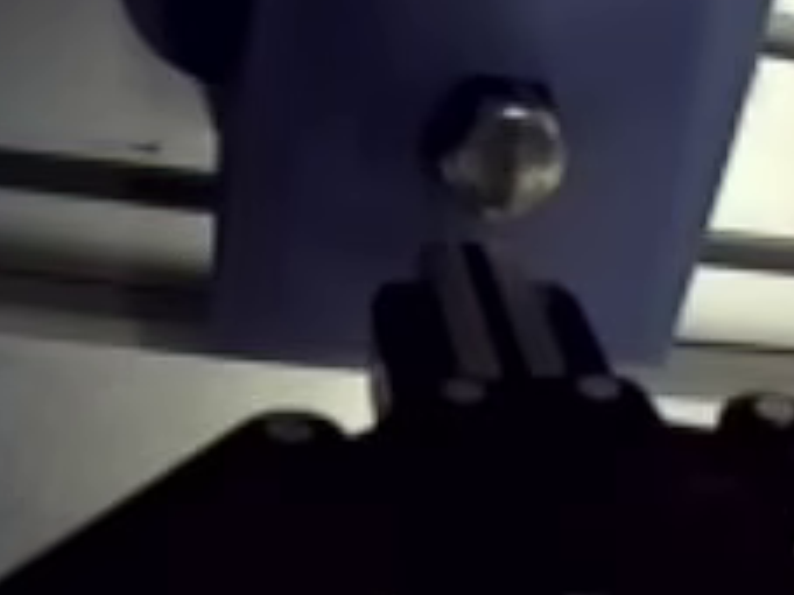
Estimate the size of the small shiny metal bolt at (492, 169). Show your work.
True size ≈ 1.9 cm
Edge pixels: (460, 202), (552, 110)
Apparent size = √((552 − 460)² + (202 − 110)²) = 130 px
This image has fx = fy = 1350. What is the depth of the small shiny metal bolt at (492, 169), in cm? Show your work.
Depth = focal length × true size / apparent size = 1350 × 1.9 / 130 = 19.7 cm
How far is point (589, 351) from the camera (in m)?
0.15
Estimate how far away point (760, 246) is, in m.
0.28
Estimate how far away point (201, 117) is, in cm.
26.7
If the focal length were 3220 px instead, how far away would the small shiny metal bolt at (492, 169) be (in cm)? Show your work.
Depth = focal length × true size / apparent size = 3220 × 1.9 / 130 = 47.1 cm
